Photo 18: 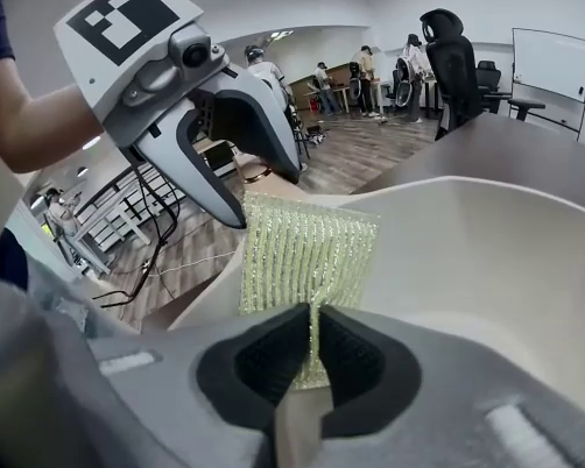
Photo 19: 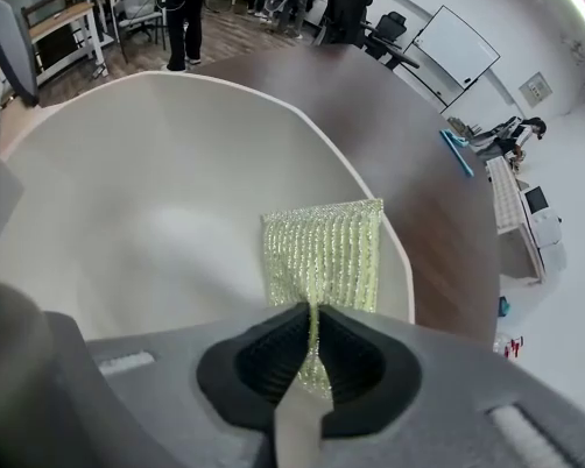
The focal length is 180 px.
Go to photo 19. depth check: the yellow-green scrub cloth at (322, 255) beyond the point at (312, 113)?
No
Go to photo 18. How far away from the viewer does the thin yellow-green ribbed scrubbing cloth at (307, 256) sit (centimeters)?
11.3 centimetres
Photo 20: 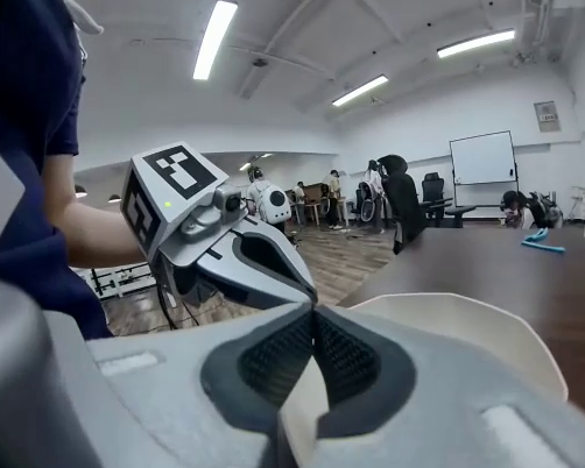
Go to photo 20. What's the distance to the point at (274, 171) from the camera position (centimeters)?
502.5 centimetres
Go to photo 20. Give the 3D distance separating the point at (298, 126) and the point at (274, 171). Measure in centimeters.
148.1 centimetres
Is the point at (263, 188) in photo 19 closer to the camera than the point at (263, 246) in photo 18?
No
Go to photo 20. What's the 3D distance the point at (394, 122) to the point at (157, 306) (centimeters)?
586.5 centimetres
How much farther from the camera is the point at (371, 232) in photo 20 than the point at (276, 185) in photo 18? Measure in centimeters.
380.2 centimetres
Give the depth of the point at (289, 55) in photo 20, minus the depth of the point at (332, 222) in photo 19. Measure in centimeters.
206.2 centimetres
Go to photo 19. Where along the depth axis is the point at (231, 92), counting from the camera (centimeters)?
9.3 centimetres
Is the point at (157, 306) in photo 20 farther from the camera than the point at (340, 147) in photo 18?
No
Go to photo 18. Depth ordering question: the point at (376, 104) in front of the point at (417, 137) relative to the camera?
No
